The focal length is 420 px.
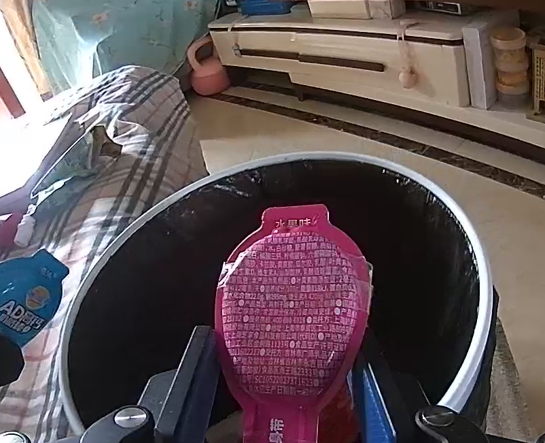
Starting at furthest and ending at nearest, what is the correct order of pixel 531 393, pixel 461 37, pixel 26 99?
pixel 26 99 > pixel 461 37 > pixel 531 393

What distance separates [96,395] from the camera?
17.2 cm

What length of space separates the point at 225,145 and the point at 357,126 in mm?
454

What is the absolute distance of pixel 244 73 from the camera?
5.534ft

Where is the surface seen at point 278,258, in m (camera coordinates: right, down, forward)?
(0.002, 0.010, 0.118)

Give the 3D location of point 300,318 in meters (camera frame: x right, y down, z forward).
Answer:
(0.007, 0.025, 0.108)

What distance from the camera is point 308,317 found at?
4.25 inches

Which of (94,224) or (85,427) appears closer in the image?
(85,427)

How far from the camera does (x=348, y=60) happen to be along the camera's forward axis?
117.1cm

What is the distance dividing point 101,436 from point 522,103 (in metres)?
1.090

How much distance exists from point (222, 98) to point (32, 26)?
1.349 m

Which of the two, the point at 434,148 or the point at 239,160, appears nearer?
the point at 434,148

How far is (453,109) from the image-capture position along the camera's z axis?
98.7 centimetres

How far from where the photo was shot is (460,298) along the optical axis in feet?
0.561

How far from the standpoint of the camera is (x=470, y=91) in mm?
937

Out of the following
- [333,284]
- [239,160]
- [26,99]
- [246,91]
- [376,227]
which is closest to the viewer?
[333,284]

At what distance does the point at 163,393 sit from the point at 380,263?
185 mm

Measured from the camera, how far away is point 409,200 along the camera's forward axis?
211mm

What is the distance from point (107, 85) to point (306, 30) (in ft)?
2.650

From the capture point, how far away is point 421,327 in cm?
22.0

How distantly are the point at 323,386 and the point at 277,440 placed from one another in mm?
19

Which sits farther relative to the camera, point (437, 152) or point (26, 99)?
point (26, 99)

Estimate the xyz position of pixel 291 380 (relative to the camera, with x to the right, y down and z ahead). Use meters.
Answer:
(0.005, 0.040, 0.101)
